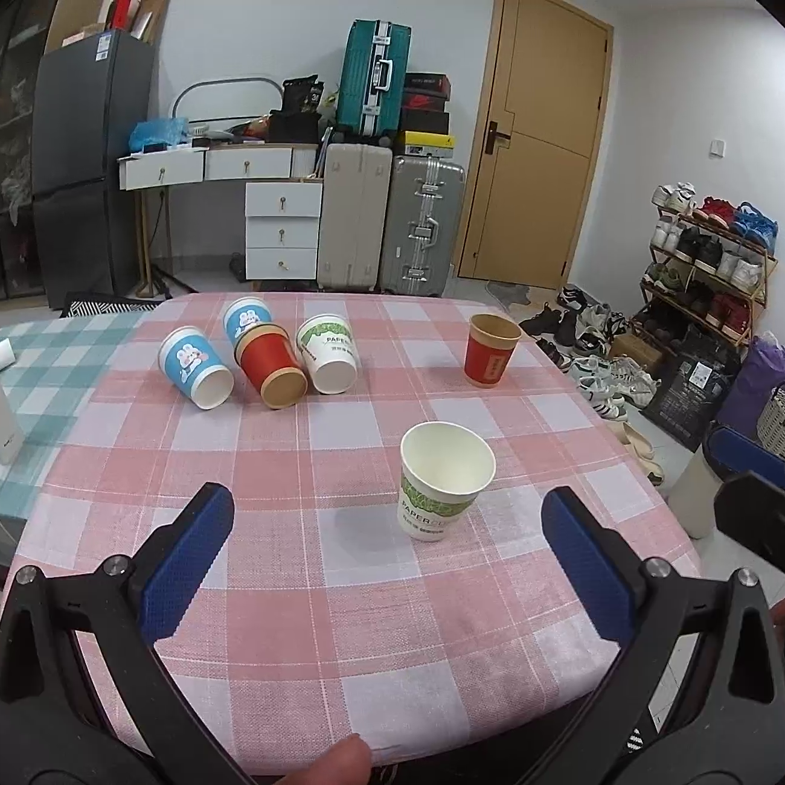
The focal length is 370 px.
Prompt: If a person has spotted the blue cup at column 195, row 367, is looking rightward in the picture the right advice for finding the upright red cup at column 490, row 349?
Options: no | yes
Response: yes

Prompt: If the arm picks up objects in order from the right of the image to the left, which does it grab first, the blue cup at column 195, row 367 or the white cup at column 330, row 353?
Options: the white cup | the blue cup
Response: the white cup

